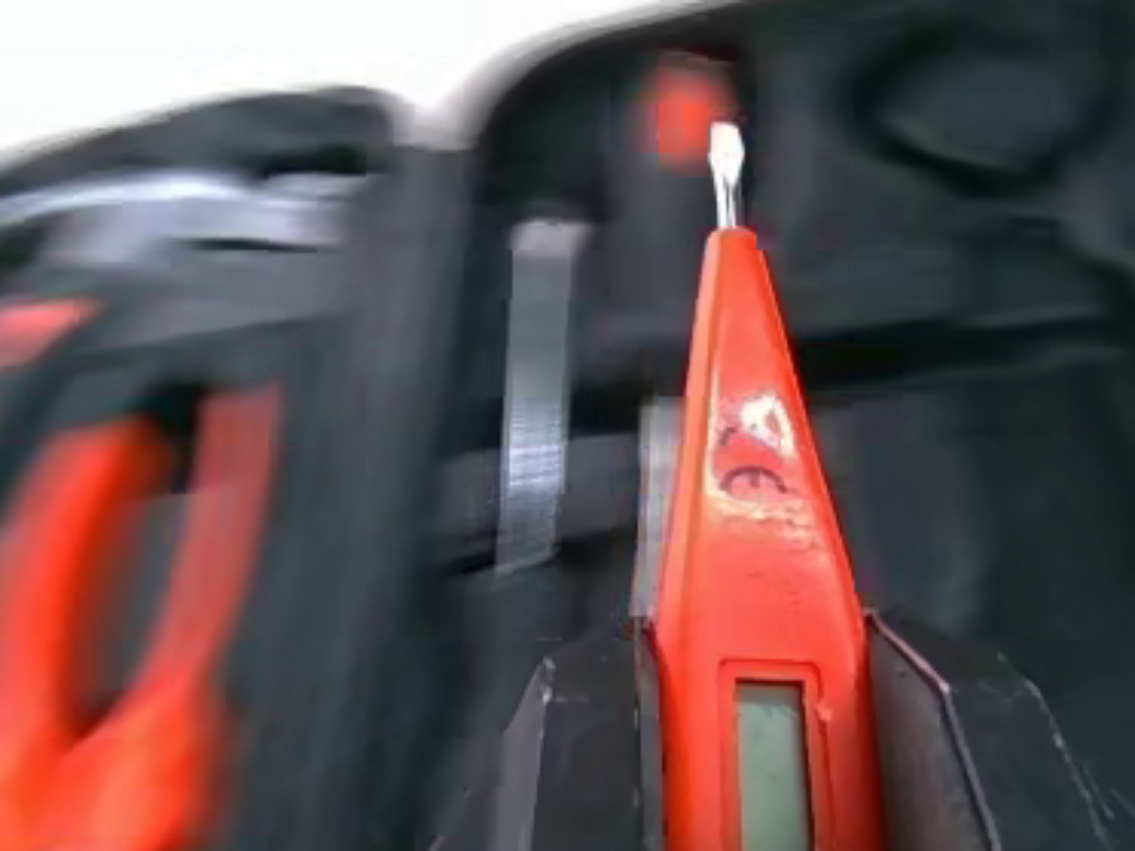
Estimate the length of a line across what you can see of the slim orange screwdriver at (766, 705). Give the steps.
Real size ~ 1.5 cm
Edge pixels: (659, 709), (869, 703)
Size in the image = sqrt((869 - 659)**2 + (709 - 703)**2) = 210 px
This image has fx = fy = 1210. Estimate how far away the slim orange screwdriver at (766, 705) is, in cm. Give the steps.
Distance = focal length * real size / size in the image = 1210 * 1.5 / 210 = 8.6 cm
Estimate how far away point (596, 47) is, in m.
0.25
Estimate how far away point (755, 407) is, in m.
0.10
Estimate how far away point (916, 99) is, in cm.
23.1
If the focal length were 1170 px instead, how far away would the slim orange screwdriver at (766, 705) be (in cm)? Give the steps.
Distance = focal length * real size / size in the image = 1170 * 1.5 / 210 = 8.4 cm
